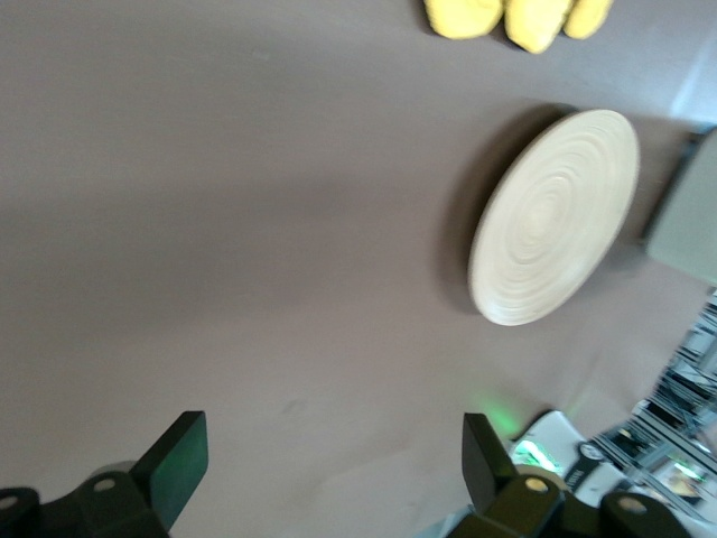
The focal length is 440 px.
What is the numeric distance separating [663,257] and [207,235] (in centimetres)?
79.4

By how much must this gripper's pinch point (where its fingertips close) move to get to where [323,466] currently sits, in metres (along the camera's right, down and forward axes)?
(-0.045, 0.211, 0.448)

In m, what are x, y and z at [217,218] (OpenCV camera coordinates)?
(-0.119, -0.046, 0.358)

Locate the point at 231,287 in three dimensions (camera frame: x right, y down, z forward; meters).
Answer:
(-0.119, 0.012, 0.395)

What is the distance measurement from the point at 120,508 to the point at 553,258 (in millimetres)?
643

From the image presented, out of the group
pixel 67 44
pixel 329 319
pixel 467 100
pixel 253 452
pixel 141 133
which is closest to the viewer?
pixel 67 44

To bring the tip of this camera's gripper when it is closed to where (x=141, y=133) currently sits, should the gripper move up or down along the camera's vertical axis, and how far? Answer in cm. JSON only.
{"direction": "up", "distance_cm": 15.9}

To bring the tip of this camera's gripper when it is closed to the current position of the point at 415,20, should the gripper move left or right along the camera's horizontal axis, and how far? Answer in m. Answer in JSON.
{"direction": "right", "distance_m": 0.056}

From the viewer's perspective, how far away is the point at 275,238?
39.6 centimetres

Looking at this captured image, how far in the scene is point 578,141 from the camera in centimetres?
52.5

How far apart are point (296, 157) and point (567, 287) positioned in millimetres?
489

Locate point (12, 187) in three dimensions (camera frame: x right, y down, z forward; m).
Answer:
(-0.223, -0.055, 0.275)

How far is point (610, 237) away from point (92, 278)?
26.24 inches

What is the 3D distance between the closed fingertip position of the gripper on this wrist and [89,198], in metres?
0.25

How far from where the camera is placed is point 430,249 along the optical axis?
51.7 cm

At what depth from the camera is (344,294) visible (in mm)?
475

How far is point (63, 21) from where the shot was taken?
0.25 meters

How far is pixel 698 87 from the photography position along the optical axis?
0.67m

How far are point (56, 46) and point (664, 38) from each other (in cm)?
67.8

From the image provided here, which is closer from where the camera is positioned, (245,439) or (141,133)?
(141,133)

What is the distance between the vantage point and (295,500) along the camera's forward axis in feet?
2.02

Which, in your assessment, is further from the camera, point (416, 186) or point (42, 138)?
point (416, 186)

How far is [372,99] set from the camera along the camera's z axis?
1.253ft

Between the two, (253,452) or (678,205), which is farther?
(678,205)

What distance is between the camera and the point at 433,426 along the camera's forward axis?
2.390 feet

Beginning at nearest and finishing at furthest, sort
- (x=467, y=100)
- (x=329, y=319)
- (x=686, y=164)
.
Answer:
(x=467, y=100) → (x=329, y=319) → (x=686, y=164)
